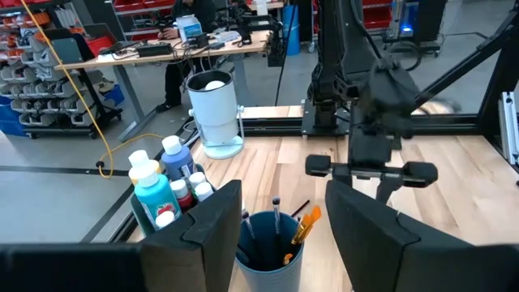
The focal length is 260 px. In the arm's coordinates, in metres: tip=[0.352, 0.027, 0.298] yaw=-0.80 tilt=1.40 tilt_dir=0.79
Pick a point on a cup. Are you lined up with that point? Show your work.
Cup: at (268, 243)
Going straight down, the gripper lands: below the picture
Offset right in the picture ≈ -0.026 m
Offset up in the picture ≈ 0.150 m
Picture right, in the arm's axes = (cos(yaw), sin(yaw)) = (cos(-0.80), sin(-0.80)) = (0.697, -0.717)
Picture up, in the arm's axes = (-sin(yaw), cos(yaw)) = (0.717, 0.697)
Move = offset right × picture right + offset up × picture up = -0.026 × (0.697, -0.717) + 0.150 × (0.717, 0.697) = (0.089, 0.123) m
Goal = tip + move = (0.352, 0.027) + (0.089, 0.123) = (0.441, 0.150) m
Distance to move = √(0.089² + 0.123²) = 0.152 m
Lined up (within 0.02 m)? 0.152 ≥ 0.02, so no
